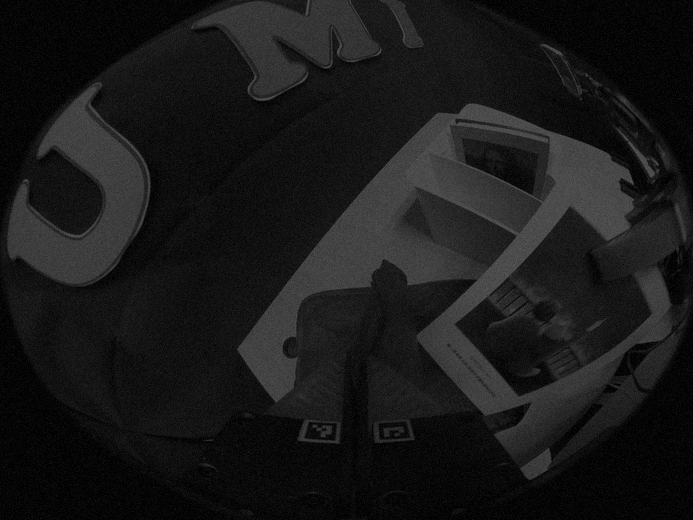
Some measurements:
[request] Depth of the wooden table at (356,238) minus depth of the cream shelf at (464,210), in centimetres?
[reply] It's 26.3 cm farther away.
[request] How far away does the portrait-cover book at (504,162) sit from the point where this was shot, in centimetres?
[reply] Close to 30.3 cm.
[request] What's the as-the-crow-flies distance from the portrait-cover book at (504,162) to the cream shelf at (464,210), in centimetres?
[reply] ~15.7 cm
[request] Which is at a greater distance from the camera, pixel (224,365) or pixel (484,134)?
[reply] Pixel (224,365), I'd say.
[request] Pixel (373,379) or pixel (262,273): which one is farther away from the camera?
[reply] Pixel (262,273) is more distant.
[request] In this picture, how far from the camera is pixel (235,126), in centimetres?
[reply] 25.7 cm or so.
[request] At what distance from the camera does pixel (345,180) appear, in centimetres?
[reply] It's about 53.9 cm away.
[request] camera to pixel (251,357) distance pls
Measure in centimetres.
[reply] The camera is 52.6 cm from pixel (251,357).
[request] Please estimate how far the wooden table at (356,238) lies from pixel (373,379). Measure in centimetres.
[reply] My estimate is 47.1 cm.
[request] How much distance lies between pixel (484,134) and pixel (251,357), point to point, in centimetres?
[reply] I'd say 75.7 cm.
